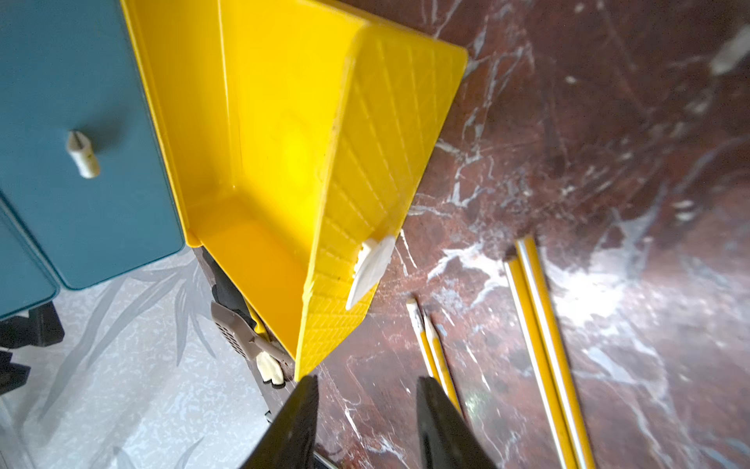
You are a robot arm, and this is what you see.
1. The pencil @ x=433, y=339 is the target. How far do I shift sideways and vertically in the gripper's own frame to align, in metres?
It's 0.041 metres right and 0.041 metres down.
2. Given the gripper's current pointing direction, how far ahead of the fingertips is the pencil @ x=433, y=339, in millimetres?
60 millimetres ahead.
